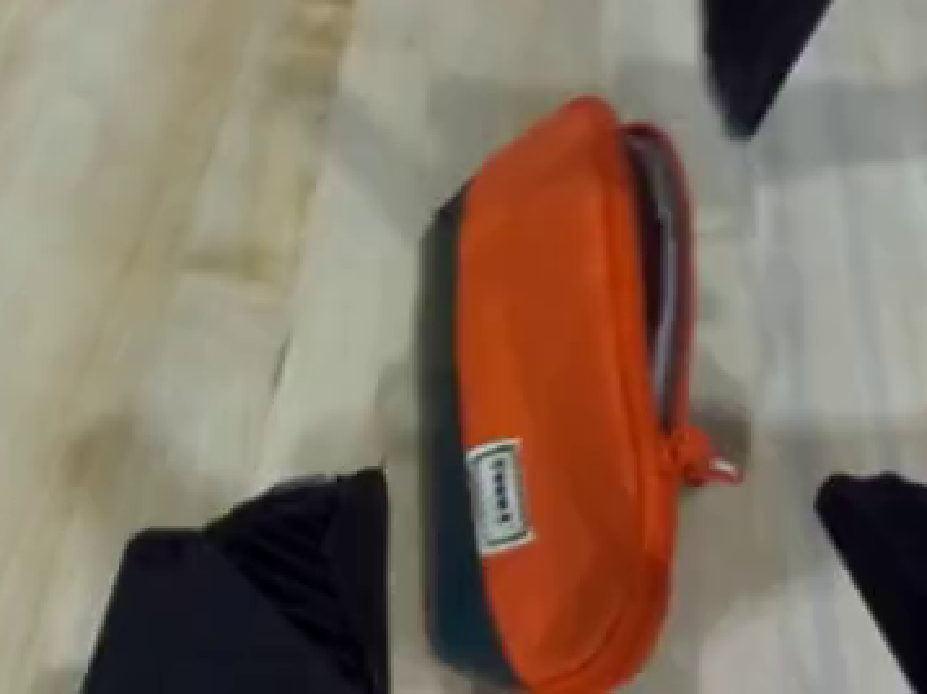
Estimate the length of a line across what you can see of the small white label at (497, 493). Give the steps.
Real size ≈ 3.6 cm
Edges: (490, 445), (507, 550)
Size in pixels = √((507 - 490)² + (550 - 445)²) = 106 px
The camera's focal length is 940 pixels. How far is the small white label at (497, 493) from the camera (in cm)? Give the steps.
Distance from the camera = focal length · real size / size in pixels = 940 · 3.6 / 106 = 31.9 cm
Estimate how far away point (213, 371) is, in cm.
35.7
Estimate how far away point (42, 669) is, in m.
0.293
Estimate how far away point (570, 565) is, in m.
0.293
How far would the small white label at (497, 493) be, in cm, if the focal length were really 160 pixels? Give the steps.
Distance from the camera = focal length · real size / size in pixels = 160 · 3.6 / 106 = 5.4 cm
